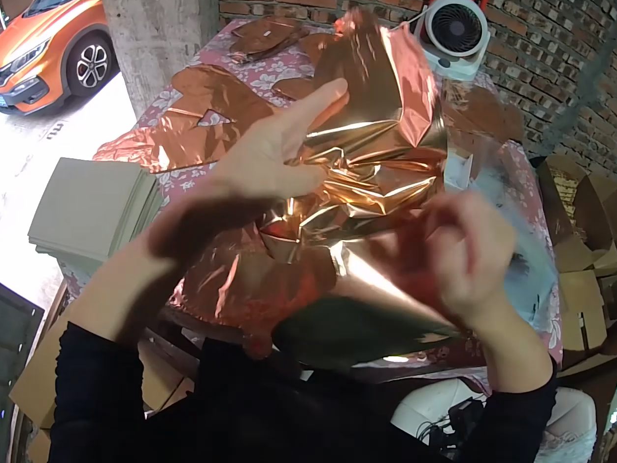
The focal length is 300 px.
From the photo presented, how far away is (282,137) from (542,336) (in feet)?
1.873

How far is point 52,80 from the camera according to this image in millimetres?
1656

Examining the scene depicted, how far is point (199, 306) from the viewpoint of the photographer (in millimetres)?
409

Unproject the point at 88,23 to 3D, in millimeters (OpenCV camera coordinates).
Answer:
(-1930, -1753, 1632)

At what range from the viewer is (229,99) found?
638 millimetres

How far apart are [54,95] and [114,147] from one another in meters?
2.411

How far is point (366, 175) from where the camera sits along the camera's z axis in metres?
0.255

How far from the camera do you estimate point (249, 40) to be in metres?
0.821

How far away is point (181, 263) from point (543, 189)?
1.372m

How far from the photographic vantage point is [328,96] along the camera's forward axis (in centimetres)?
23.3

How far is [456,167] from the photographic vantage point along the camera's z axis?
1.668ft

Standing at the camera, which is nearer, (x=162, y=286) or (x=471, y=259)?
(x=471, y=259)

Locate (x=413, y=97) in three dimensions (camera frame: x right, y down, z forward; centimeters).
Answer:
(9.5, -11.6, 23.9)

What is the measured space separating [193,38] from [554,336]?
1.399 meters

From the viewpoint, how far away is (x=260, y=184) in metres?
0.208

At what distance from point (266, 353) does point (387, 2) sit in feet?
3.564

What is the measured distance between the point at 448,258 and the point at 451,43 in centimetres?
87.9

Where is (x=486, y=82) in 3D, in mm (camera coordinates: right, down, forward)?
(636, -499, 836)

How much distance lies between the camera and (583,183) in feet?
3.547
